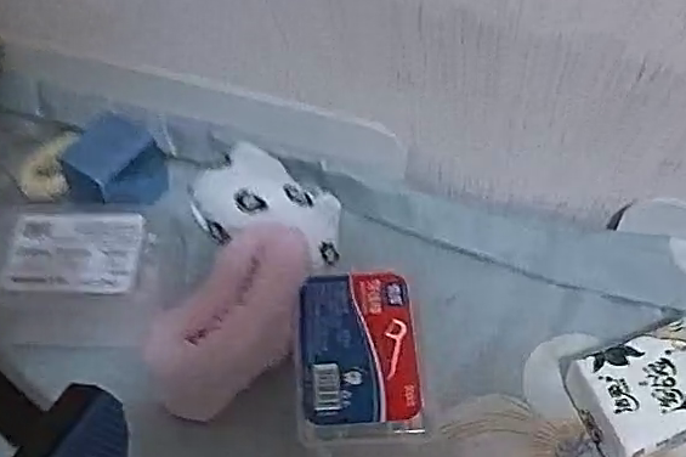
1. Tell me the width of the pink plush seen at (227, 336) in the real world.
Around 4.3 cm.
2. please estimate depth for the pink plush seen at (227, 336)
Around 26.6 cm.
